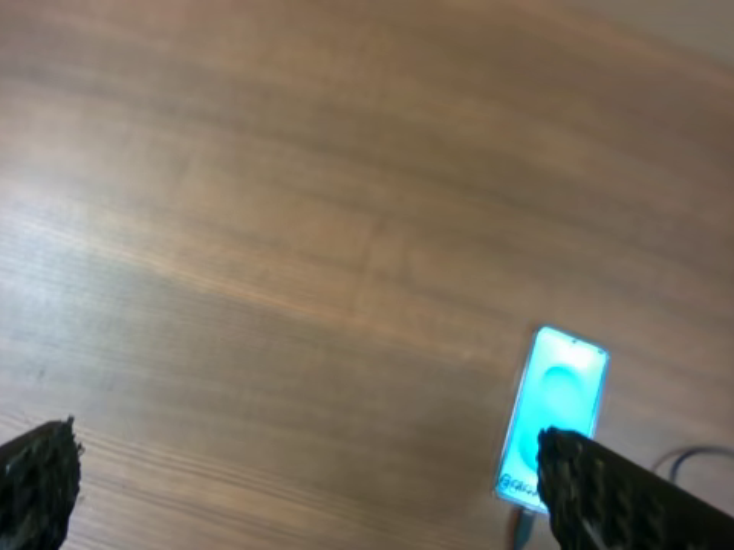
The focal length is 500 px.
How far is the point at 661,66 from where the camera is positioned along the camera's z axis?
0.55m

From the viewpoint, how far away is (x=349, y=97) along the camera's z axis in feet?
1.46

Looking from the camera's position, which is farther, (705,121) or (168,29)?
(705,121)

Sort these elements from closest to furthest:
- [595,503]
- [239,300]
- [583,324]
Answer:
[595,503], [239,300], [583,324]

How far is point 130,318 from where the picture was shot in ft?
1.18

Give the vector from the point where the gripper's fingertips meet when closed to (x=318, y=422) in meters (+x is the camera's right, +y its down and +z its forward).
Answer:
(-0.028, 0.081, 0.289)

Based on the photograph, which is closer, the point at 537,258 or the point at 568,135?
the point at 537,258

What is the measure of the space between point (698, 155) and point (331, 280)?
406mm

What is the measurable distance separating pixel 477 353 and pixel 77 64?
0.41 meters

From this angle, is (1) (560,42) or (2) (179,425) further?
(1) (560,42)

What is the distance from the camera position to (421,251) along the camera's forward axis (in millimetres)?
434

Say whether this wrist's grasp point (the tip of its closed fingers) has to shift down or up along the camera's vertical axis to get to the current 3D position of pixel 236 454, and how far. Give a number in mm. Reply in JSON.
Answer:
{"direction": "down", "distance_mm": 101}

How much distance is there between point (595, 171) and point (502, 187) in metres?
0.10

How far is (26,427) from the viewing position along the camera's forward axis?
0.33 metres

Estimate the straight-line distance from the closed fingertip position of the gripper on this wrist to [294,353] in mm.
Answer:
299

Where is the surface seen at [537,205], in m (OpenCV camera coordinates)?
(0.156, -0.064, 0.474)

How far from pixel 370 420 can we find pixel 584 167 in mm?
317

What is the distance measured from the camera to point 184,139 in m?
0.40

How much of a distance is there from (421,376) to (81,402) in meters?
0.26

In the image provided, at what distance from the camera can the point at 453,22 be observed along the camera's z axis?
490mm

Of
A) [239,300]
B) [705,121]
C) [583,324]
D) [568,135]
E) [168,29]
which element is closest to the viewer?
[239,300]

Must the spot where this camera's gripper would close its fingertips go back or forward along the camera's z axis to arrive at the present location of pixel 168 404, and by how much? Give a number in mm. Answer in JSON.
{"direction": "forward", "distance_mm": 262}

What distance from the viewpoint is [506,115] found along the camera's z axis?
0.48 meters

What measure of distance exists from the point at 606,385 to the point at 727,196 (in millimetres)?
247

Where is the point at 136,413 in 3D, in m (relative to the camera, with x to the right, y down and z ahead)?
(-0.170, 0.102, 0.350)

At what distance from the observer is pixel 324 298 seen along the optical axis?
0.40m

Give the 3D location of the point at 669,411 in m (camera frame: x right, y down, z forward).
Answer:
(0.268, 0.122, 0.467)
